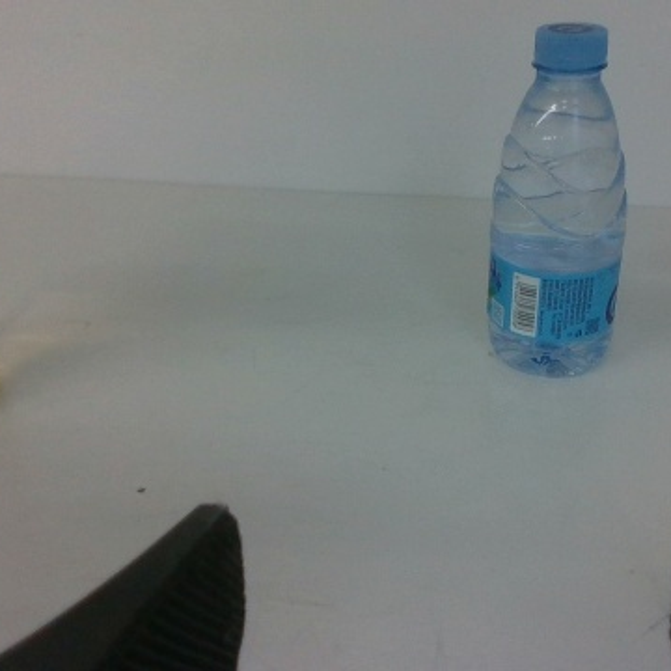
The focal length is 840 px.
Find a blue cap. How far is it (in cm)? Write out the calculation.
Pixel: (571, 43)
Edge pixels: (535, 47), (606, 47)
Size in pixels = 606 − 535 = 71 px
True size ≈ 2.9 cm
Depth = focal length × true size / size in pixels = 840 × 2.9 / 71 = 34.3 cm
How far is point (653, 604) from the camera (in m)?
0.30
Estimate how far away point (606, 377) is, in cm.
42.7
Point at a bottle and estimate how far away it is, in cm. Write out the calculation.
Pixel: (558, 226)
Edge pixels: (494, 196), (624, 202)
Size in pixels = √((624 − 494)² + (202 − 196)²) = 130 px
True size ≈ 6.0 cm
Depth = focal length × true size / size in pixels = 840 × 6.0 / 130 = 38.8 cm
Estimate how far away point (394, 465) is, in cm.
36.8
